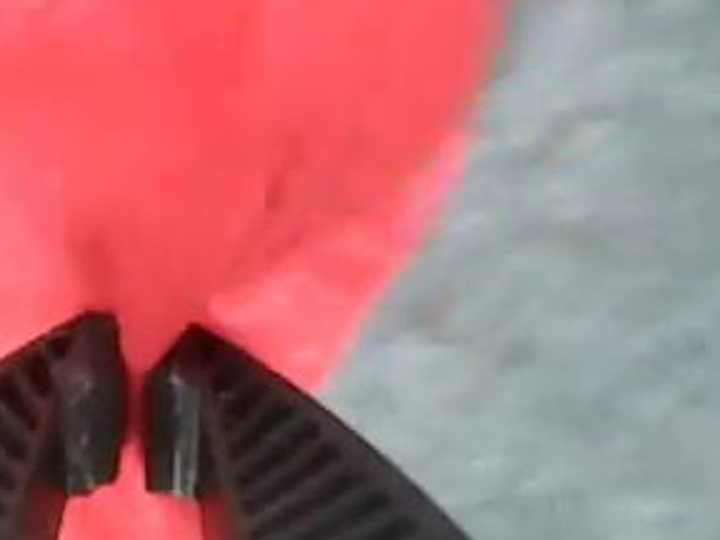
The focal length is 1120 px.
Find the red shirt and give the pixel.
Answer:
(11, 21)

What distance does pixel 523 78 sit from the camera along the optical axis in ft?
0.677

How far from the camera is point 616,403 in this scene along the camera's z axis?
232 mm

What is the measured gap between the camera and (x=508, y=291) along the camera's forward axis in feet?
0.726

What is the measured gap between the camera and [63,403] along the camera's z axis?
11.9 cm

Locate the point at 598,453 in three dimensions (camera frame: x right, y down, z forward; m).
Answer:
(0.046, 0.036, 0.235)

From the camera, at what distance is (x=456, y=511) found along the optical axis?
9.36 inches

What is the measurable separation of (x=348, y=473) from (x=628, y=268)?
125 millimetres

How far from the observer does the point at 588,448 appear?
0.770 feet

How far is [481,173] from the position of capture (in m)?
0.212

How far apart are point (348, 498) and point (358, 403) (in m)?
0.122

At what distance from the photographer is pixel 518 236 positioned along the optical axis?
21.7cm

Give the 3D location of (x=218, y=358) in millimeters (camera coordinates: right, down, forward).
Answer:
(-16, 10, 129)
